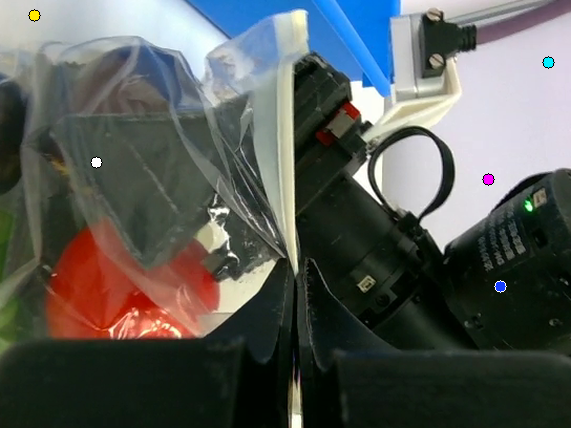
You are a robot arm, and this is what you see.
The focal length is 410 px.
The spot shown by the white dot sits 16.8 centimeters from the camera.
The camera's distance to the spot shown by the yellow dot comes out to 24.5 centimeters.
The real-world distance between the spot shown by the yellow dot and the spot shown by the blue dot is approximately 28.6 centimeters.
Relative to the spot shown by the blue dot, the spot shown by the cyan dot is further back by 56.5 centimeters.
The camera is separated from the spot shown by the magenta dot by 71.7 centimeters.
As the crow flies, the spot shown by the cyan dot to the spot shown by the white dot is 80.0 centimeters.
